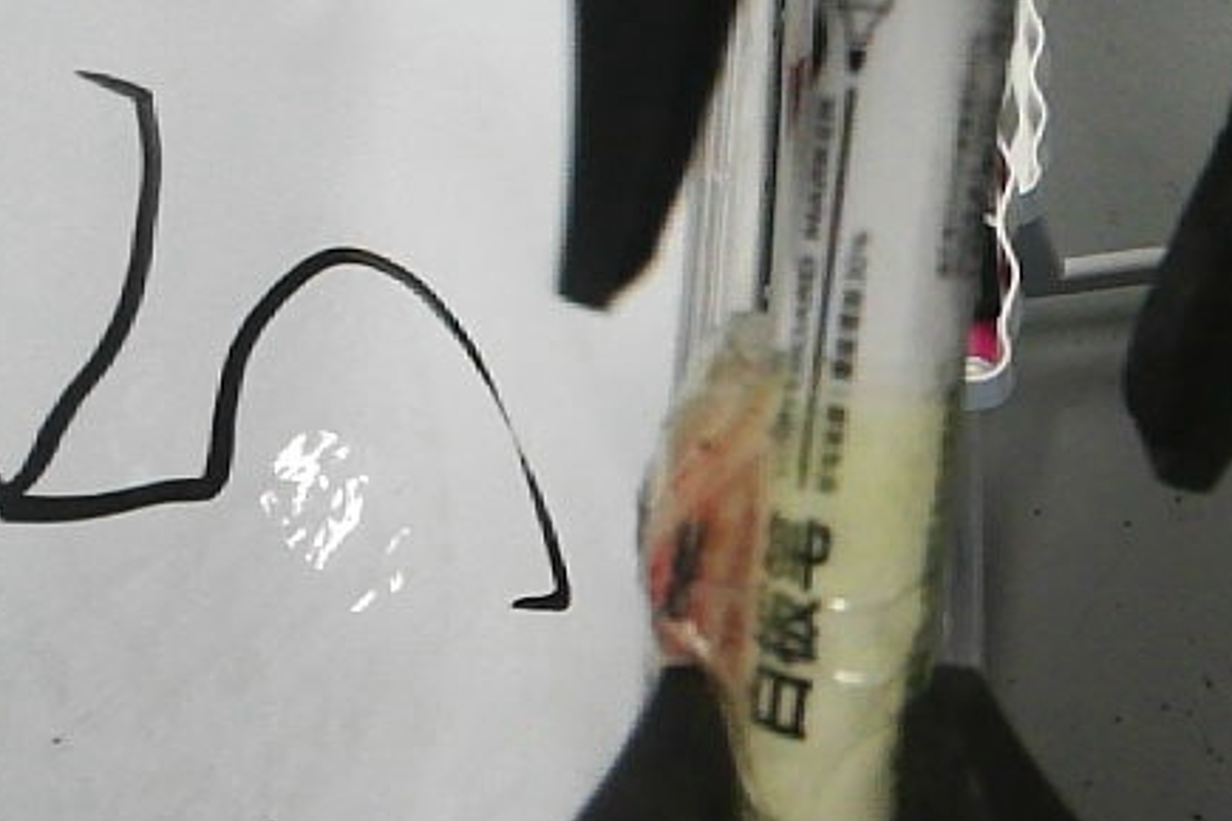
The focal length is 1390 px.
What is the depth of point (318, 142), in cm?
28.8
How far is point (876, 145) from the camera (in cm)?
9.2
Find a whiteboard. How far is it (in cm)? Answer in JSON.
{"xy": [250, 734], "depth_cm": 24.6}
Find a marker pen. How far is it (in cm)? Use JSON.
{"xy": [893, 120], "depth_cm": 9.1}
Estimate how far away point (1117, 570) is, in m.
1.147
